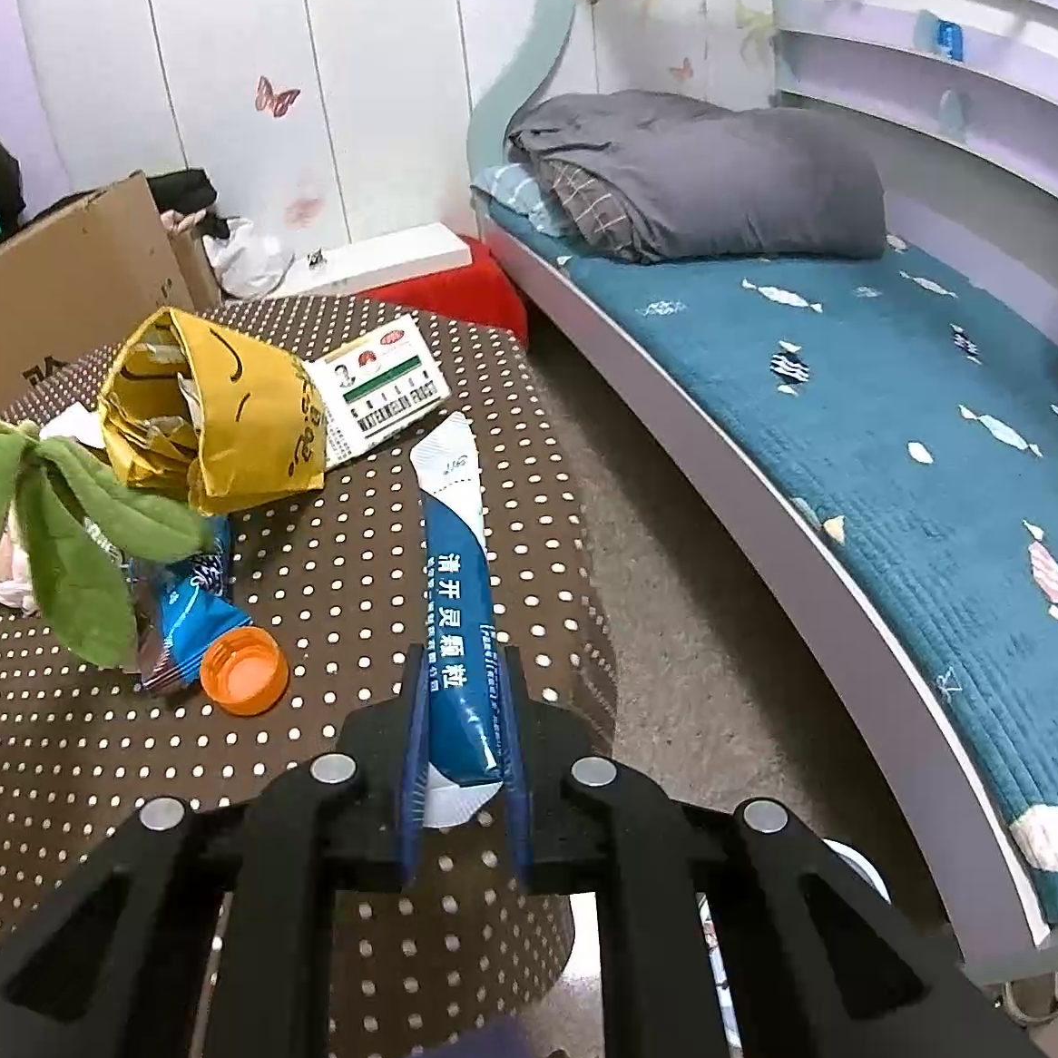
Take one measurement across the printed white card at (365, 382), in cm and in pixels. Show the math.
Physical size ≈ 4.8 cm
Edges: (346, 344), (392, 435)
Apparent size = √((392 − 346)² + (435 − 344)²) = 102 px
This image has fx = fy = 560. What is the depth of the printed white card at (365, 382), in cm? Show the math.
Depth = focal length × physical size ÷ apparent size = 560 × 4.8 ÷ 102 = 26.4 cm
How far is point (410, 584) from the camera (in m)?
0.204
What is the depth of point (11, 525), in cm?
19.2
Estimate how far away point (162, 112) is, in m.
1.013
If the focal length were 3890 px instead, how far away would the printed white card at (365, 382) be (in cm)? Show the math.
Depth = focal length × physical size ÷ apparent size = 3890 × 4.8 ÷ 102 = 183.1 cm
